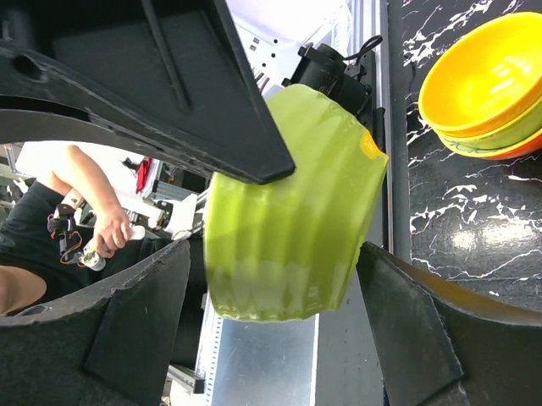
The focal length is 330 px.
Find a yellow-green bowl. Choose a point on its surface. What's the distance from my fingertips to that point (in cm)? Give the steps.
Where the fingertips would meet: pixel (270, 249), depth ≈ 14.9 cm
Yellow-green bowl: pixel (284, 238), depth ≈ 10.6 cm
Forward = object depth - fingertip depth = 10.6 - 14.9 = -4.3 cm
Right of the fingertips ≈ 0.5 cm
Down from the fingertips ≈ -0.9 cm
Distance = √(forward² + right² + down²) = √((-4.3)² + 0.5² + (-0.9)²) = 4.4 cm
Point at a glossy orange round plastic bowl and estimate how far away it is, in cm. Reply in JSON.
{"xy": [484, 80], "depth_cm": 30.9}
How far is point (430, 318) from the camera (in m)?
0.080
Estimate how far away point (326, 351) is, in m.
0.474
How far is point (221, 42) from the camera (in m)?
0.106
